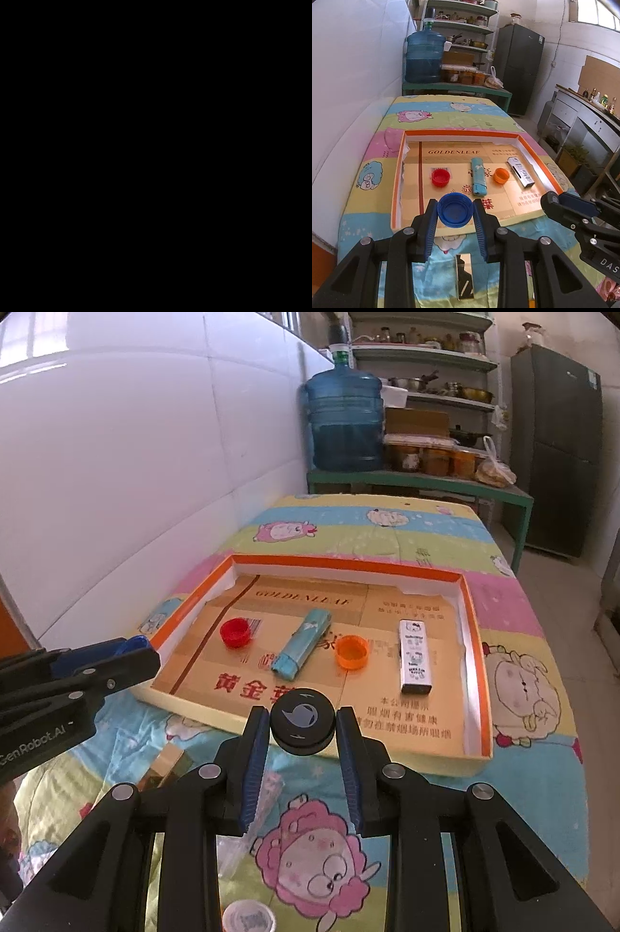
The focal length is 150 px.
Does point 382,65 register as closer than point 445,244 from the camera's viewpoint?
No

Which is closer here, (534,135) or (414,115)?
(414,115)

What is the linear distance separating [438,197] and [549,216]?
163 millimetres

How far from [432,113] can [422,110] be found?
0.041 m

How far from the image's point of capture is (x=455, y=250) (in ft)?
0.512

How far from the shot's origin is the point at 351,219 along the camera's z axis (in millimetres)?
150

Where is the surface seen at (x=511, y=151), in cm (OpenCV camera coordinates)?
(11.7, -0.6, 36.3)

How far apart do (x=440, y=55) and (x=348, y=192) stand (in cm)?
99.9

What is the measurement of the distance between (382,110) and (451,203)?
0.459 metres

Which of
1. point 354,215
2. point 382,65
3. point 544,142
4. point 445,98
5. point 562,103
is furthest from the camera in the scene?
point 544,142

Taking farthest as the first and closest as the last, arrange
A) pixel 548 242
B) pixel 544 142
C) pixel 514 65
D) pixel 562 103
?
pixel 514 65 → pixel 544 142 → pixel 562 103 → pixel 548 242

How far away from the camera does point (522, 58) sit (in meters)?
1.637

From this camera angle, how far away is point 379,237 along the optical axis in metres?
0.147

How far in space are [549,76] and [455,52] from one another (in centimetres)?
166.8

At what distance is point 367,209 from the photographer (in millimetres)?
173

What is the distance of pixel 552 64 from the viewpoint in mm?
1613

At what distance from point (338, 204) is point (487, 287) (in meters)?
0.247

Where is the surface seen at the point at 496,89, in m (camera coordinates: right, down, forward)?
(0.236, -0.491, 1.027)

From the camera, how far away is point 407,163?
0.841ft

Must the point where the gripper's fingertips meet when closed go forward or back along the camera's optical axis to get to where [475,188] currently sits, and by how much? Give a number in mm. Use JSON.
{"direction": "forward", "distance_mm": 107}

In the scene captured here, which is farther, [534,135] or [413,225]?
[534,135]

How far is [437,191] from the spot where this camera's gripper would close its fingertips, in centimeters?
10.7

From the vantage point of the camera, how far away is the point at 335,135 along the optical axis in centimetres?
16.0

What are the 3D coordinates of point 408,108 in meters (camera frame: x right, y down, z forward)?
(-0.217, -0.179, 0.508)

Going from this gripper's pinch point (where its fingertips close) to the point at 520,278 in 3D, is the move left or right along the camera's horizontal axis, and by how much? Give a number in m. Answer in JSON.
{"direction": "right", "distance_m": 0.034}

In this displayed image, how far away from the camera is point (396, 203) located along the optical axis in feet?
0.574

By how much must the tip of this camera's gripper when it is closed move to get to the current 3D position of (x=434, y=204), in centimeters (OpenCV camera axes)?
(-1.5, -0.5, -1.9)
